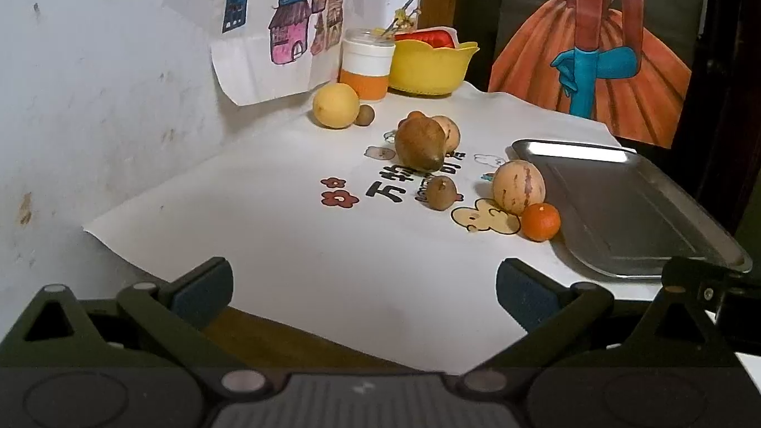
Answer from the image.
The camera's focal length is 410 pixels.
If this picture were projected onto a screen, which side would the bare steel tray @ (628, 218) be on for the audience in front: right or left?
Right
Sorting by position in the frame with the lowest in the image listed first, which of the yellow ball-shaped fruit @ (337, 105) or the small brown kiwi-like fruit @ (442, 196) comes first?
The small brown kiwi-like fruit
